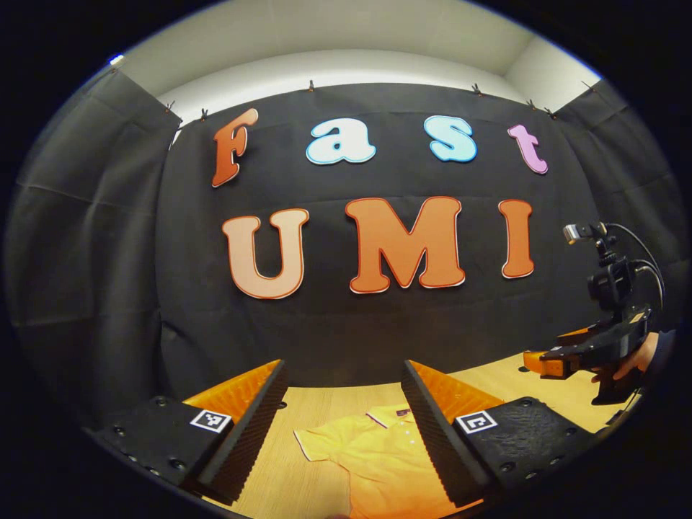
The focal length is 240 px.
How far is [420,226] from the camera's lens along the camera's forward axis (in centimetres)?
69.6

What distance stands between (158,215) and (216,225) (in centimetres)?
34.4

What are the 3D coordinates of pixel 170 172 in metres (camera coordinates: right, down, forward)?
(-0.802, -0.459, 0.754)

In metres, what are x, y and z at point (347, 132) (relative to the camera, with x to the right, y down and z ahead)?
(0.004, -0.539, 0.739)

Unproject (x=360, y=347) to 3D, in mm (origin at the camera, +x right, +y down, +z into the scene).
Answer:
(49, 331, 709)

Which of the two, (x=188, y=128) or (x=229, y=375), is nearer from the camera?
(x=229, y=375)

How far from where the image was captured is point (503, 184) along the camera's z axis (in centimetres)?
68.9

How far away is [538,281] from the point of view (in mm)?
677

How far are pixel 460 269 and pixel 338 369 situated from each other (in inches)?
22.13

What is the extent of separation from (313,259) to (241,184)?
416 mm

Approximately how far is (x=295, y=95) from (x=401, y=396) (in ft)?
4.67

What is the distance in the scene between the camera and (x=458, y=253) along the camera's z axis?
691 mm

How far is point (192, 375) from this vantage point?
2.049 feet

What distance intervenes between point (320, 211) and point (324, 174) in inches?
6.10

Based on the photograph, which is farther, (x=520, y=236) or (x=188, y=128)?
(x=188, y=128)

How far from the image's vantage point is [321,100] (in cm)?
76.7

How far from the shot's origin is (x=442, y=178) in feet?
2.32

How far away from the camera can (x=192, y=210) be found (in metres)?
0.73

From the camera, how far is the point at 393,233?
697 millimetres

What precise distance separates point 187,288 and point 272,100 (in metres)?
0.99

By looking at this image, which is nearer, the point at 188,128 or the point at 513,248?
the point at 513,248
